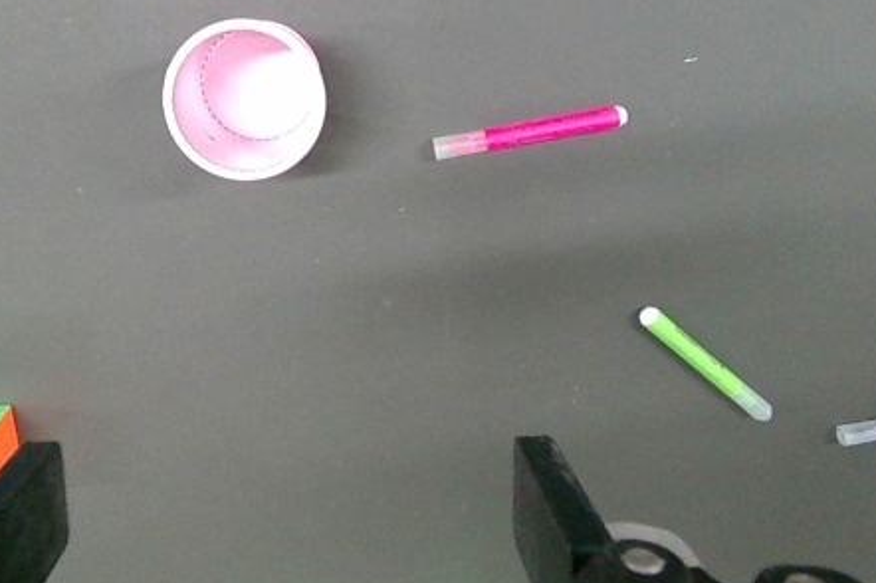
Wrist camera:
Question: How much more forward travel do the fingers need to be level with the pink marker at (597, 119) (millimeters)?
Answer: 371 millimeters

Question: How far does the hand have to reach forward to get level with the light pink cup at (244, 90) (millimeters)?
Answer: 366 millimeters

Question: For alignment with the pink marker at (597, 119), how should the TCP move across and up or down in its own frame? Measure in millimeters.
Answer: 185 millimeters to the right, 84 millimeters up

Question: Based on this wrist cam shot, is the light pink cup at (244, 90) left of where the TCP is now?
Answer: Yes

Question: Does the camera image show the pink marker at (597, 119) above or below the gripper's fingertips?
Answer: Above

